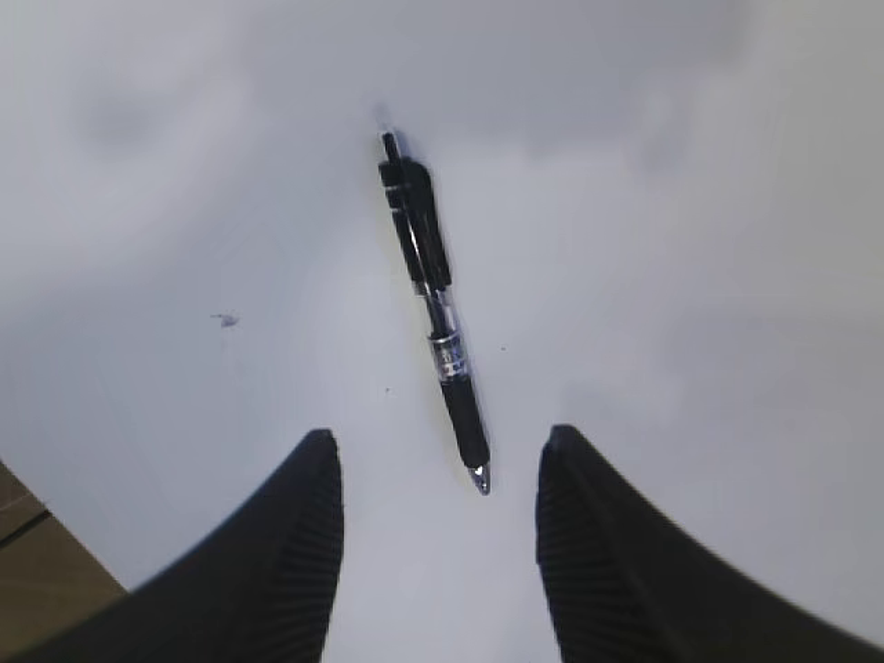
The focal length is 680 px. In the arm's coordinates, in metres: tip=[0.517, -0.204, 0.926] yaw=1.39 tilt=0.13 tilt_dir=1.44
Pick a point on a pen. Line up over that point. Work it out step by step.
Pen: pixel (404, 176)
Where the gripper would land: (383, 228)
Offset right in the picture ≈ 0.007 m
Offset up in the picture ≈ 0.020 m
Picture right, in the arm's axes = (cos(yaw), sin(yaw)) = (cos(1.39), sin(1.39)) = (0.180, 0.984)
Picture up, in the arm's axes = (-sin(yaw), cos(yaw)) = (-0.984, 0.180)
Move = offset right × picture right + offset up × picture up = 0.007 × (0.180, 0.984) + 0.020 × (-0.984, 0.180) = (-0.018, 0.010) m
Target = tip + move = (0.517, -0.204) + (-0.018, 0.010) = (0.499, -0.194) m
Distance to move = √((-0.018)² + 0.010²) = 0.021 m
Lined up already (within 0.02 m)? 0.021 ≥ 0.02, so no
